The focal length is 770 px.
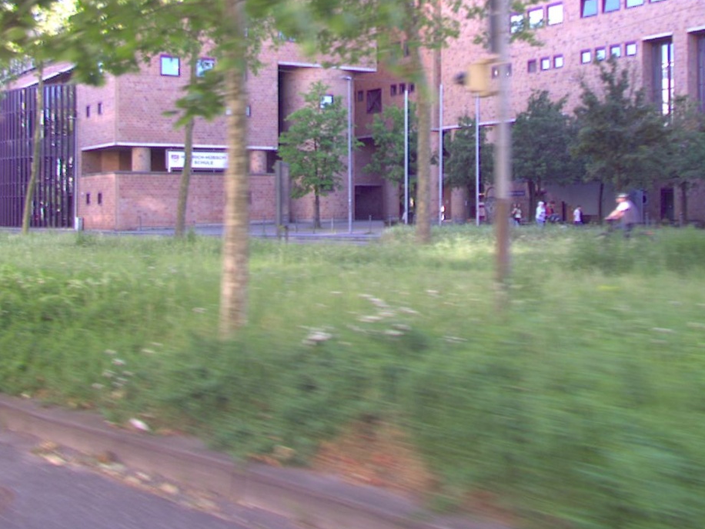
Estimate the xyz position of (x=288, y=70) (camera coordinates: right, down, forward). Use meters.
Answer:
(-5.20, -15.41, 62.12)

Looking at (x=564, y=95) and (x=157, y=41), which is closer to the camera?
(x=157, y=41)

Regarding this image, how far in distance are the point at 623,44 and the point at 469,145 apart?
1386cm

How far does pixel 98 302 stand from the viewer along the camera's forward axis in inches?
299

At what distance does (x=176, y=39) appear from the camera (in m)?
6.89

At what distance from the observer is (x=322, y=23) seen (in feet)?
13.4

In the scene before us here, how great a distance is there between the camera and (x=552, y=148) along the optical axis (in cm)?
4052

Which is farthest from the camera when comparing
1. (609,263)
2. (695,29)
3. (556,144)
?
(695,29)

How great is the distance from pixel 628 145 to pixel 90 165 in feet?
151

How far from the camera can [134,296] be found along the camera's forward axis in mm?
7233

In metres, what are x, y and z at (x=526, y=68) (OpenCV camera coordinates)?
(13.33, -14.53, 57.02)

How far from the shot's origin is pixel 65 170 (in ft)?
207

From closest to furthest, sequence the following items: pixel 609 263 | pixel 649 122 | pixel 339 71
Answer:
pixel 609 263, pixel 649 122, pixel 339 71

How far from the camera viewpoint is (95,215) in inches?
2331

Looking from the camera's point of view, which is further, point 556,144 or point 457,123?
point 457,123

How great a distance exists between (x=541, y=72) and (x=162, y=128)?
28615 mm

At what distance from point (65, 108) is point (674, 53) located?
153 feet

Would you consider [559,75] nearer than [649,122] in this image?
No

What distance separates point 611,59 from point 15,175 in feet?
178

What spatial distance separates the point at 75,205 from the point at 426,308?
58.3 meters

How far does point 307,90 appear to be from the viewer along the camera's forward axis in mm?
61534

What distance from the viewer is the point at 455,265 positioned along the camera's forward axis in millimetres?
15690

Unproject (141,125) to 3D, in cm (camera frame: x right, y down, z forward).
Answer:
(-1542, -991, 5656)
